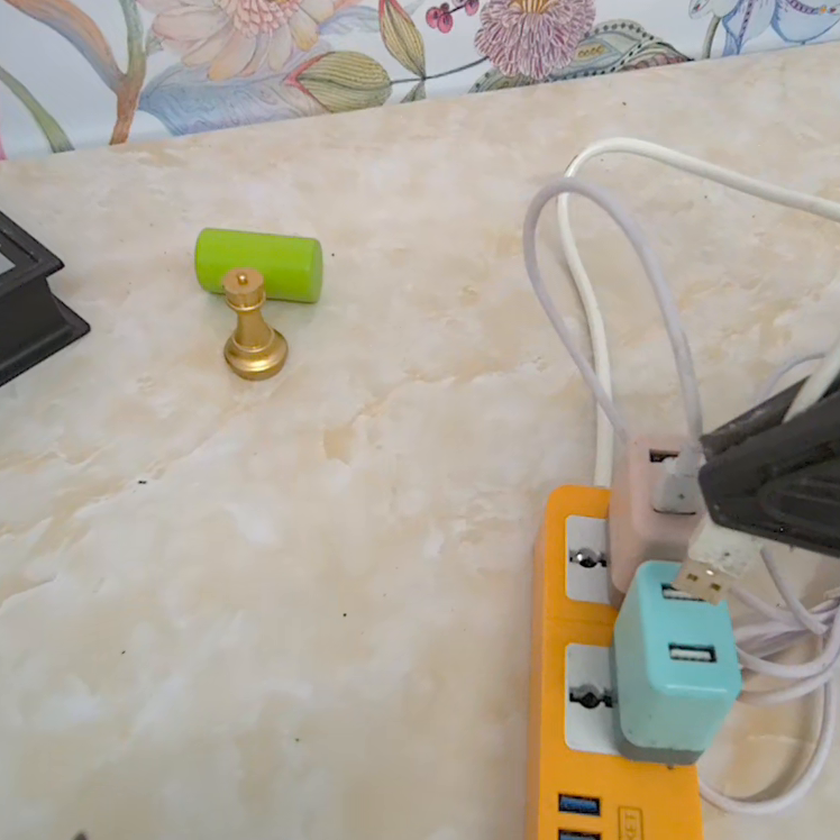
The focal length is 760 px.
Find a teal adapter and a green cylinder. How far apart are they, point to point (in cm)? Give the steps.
Teal adapter: at (678, 672), depth ≈ 19.5 cm
Green cylinder: at (289, 259), depth ≈ 36.7 cm
Offset across the image ≈ 20.3 cm
Depth offset = 36.7 - 19.5 = 17.2 cm
Total distance = √(offset across the image² + depth offset²) = √(20.3² + 17.2²) = 26.6 cm
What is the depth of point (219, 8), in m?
0.458
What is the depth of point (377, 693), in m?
0.272
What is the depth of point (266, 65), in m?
0.492
